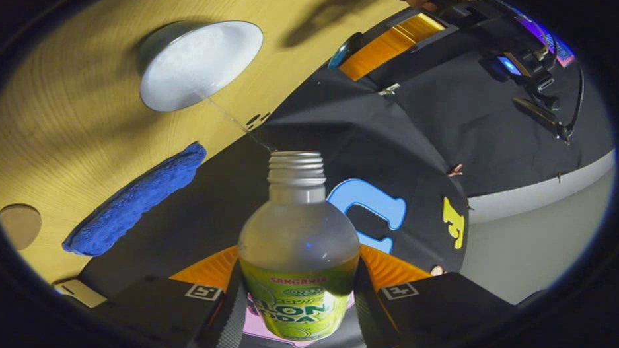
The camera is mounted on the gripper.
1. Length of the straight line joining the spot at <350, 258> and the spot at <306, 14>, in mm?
360 mm
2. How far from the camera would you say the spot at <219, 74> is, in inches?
5.7 in
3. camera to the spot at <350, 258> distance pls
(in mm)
91 mm
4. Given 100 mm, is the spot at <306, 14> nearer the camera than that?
No
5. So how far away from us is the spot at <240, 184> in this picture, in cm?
54.4 cm
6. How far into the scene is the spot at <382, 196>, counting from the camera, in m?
0.638 m
